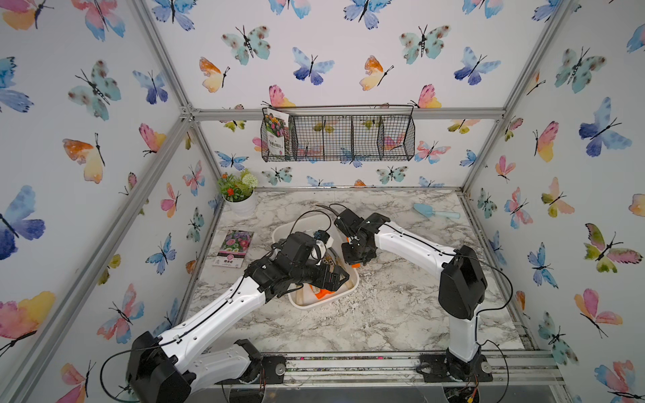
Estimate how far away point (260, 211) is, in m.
1.158
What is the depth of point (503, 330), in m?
0.828
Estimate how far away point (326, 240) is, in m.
0.693
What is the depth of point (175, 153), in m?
0.834
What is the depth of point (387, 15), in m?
0.742
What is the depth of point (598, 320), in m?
0.634
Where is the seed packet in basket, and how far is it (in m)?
(277, 123), 0.887 m
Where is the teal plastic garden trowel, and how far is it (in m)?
(427, 210), 1.152 m
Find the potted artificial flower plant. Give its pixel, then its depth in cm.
(238, 193), 102.2 cm
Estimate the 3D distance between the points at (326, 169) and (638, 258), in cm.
100.6
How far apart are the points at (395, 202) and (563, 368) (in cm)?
77.4
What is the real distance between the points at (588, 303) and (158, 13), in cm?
142.8
